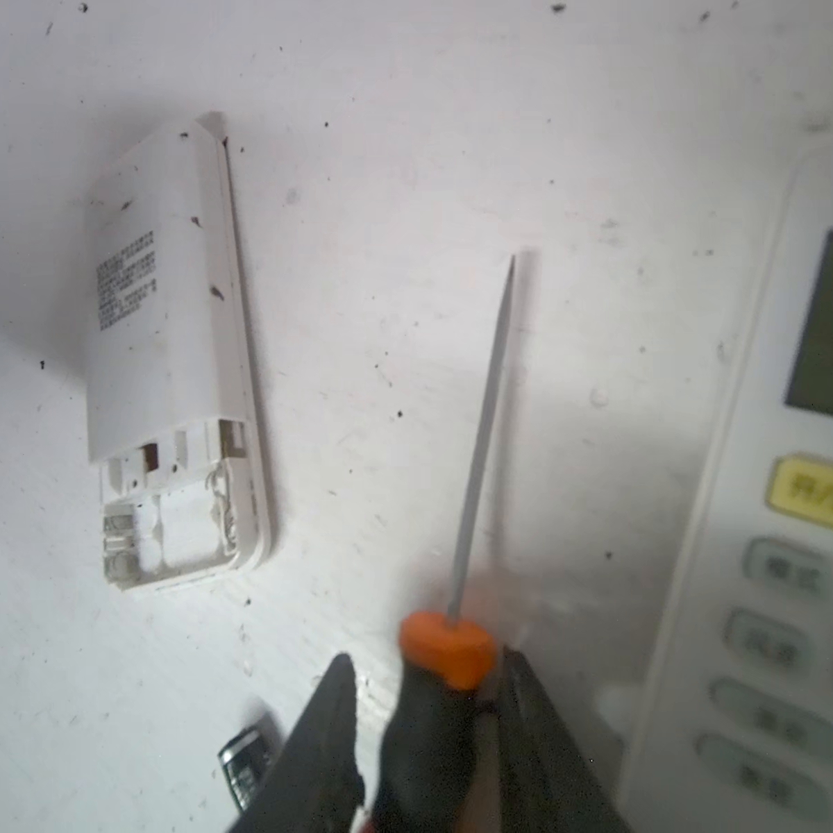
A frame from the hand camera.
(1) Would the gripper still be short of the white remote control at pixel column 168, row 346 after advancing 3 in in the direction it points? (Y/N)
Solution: N
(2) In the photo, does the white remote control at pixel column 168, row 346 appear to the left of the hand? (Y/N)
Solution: Y
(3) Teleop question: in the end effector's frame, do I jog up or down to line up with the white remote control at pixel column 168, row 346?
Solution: up
